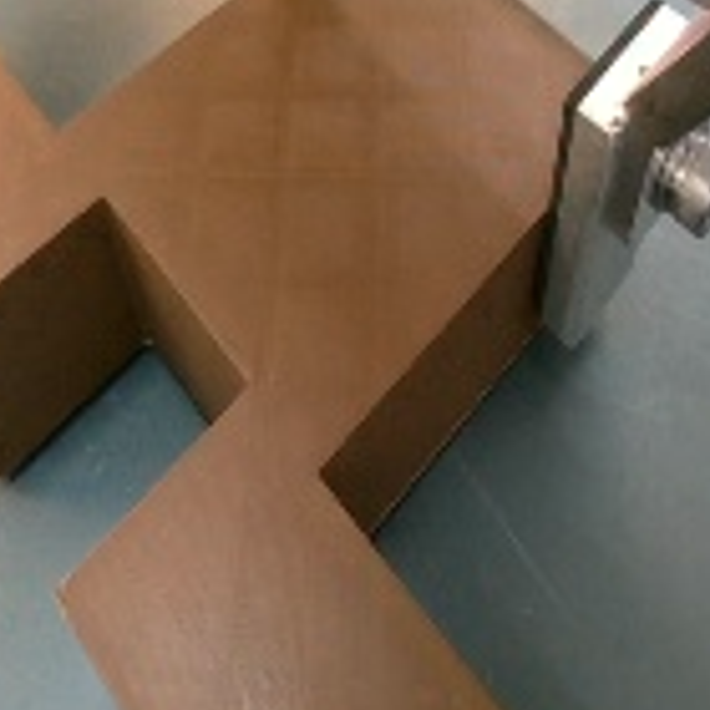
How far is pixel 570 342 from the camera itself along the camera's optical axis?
0.139m

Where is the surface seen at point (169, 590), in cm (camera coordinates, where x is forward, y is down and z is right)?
(10.3, 2.2, -2.3)

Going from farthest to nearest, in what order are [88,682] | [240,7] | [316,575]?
[240,7]
[88,682]
[316,575]

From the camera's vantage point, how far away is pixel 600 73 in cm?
11.3

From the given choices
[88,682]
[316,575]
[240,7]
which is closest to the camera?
[316,575]

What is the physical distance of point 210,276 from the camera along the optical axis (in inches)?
4.82

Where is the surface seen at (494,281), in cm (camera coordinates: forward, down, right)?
(12.5, -0.9, 2.2)

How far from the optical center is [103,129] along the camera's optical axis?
0.445 ft

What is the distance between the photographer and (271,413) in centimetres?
11.2

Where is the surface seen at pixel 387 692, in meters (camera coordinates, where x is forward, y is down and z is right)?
(0.095, 0.030, 0.004)

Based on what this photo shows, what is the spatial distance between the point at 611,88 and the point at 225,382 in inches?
2.62

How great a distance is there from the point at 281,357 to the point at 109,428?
4.1cm

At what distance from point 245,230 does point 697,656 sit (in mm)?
88

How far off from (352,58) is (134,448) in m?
0.064

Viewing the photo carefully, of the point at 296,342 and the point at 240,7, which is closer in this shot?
the point at 296,342

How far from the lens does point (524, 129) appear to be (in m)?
0.133

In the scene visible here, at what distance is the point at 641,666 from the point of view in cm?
12.3

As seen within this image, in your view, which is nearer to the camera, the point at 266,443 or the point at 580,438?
the point at 266,443

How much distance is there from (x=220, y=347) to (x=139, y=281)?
0.085 feet

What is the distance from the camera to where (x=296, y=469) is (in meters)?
0.108

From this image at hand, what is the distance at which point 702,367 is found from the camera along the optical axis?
0.467ft

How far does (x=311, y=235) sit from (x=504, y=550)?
0.164 ft

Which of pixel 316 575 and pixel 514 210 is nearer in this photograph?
pixel 316 575
